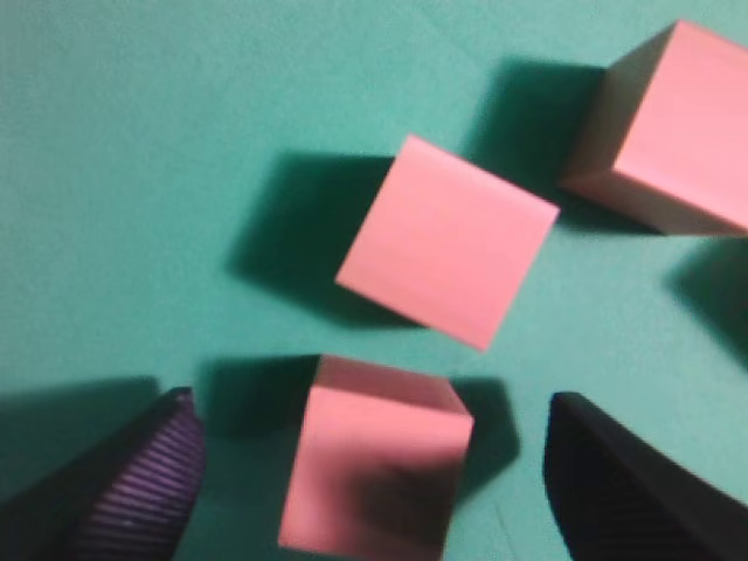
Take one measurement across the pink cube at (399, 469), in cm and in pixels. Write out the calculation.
True size ≈ 2.9 cm
Edges: (298, 448), (456, 482)
Size in the image = √((456 − 298)² + (482 − 448)²) = 162 px
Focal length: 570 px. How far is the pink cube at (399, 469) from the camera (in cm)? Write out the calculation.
Distance from the camera = focal length × true size ÷ size in the image = 570 × 2.9 ÷ 162 = 10.2 cm
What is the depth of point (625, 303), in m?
0.136
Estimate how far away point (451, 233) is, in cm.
10.2
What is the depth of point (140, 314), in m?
0.129
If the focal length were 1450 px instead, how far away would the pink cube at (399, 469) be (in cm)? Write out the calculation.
Distance from the camera = focal length × true size ÷ size in the image = 1450 × 2.9 ÷ 162 = 26.0 cm
